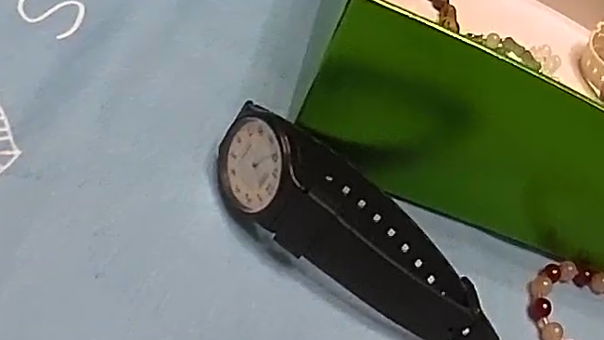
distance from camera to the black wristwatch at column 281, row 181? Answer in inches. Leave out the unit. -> 6.4
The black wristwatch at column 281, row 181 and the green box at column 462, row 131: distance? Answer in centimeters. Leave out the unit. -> 6.0
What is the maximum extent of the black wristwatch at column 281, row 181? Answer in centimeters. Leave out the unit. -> 10.2
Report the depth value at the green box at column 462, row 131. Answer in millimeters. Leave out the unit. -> 172
